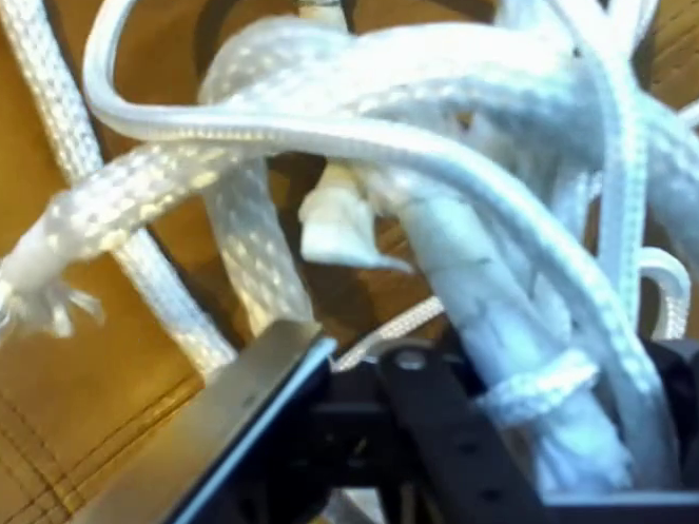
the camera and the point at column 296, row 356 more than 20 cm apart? No
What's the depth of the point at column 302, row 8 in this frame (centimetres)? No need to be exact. About 22 cm.
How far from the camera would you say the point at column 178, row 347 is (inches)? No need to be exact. It's about 10 in away.
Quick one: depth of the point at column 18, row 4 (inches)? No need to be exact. 9 in, roughly.
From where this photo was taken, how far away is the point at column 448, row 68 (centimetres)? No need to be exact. 14 cm.
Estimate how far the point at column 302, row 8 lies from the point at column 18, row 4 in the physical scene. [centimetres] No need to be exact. 8 cm
